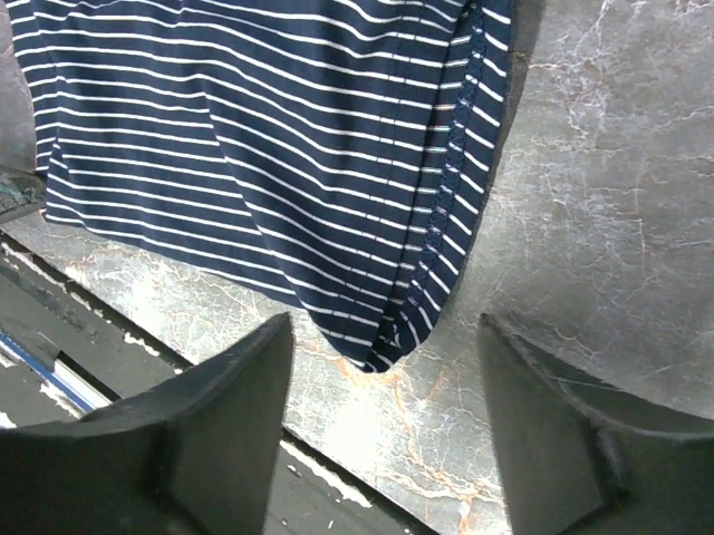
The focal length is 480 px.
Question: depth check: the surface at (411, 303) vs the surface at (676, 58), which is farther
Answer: My answer is the surface at (411, 303).

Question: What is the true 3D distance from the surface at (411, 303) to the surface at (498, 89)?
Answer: Around 7.2 cm.

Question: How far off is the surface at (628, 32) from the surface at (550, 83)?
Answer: I get 2.2 cm.

